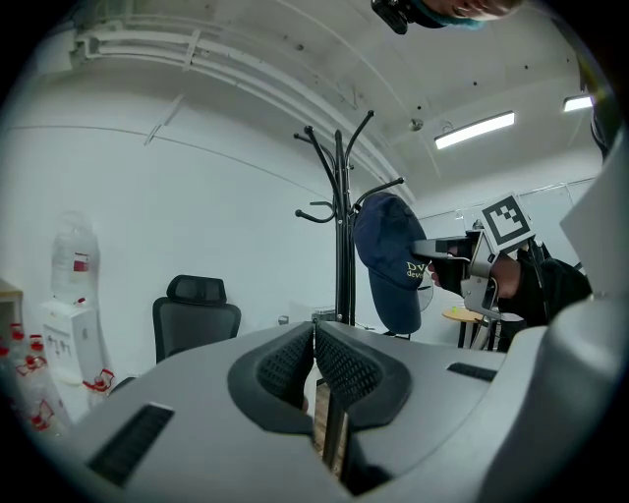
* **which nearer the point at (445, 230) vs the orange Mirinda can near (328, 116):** orange Mirinda can not found
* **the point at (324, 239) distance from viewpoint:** 1.8 m
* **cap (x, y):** (390, 258)
